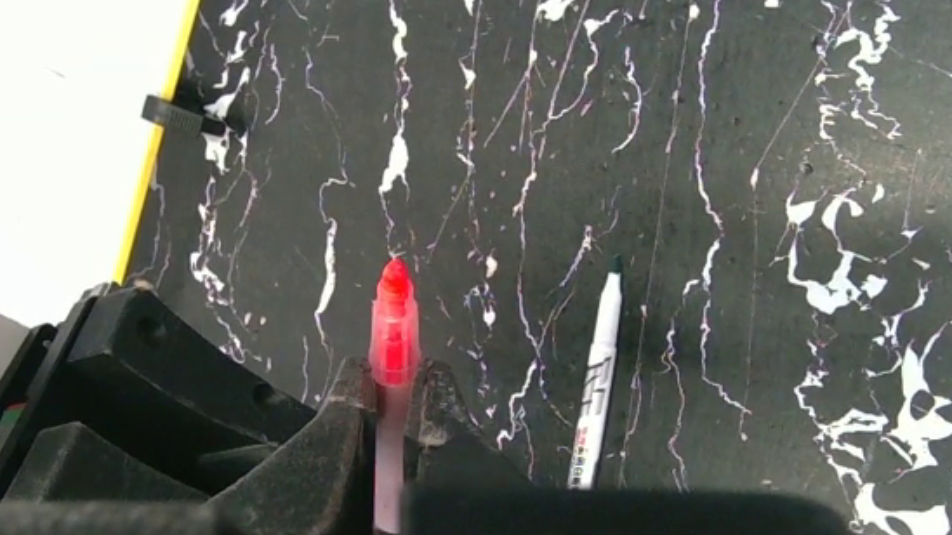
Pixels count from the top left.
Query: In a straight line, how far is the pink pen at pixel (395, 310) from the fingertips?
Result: 2.2 cm in a straight line.
